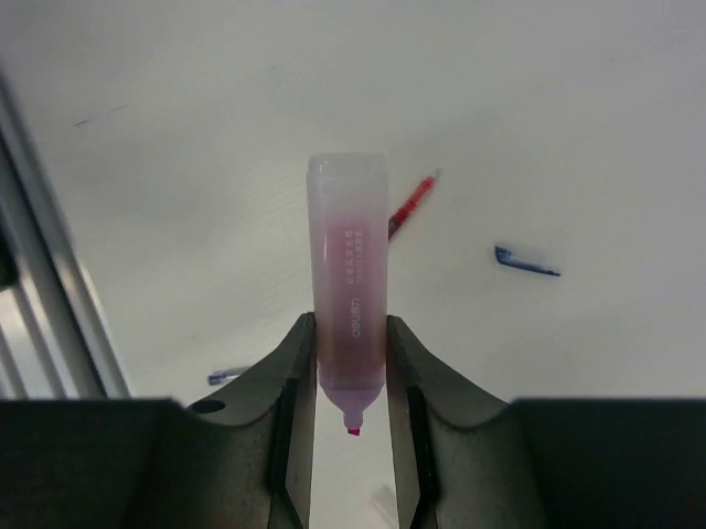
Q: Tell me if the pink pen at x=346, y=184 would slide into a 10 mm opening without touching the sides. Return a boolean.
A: False
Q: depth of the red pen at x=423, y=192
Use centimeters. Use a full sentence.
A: The red pen at x=423, y=192 has a depth from the camera of 31.4 cm.
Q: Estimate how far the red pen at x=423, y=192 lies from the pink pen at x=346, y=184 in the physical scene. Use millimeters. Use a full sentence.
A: Going straight from the pink pen at x=346, y=184 to the red pen at x=423, y=192 covers 201 mm.
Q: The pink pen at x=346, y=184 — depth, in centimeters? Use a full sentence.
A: The distance between the lens and the pink pen at x=346, y=184 is 12.2 cm.
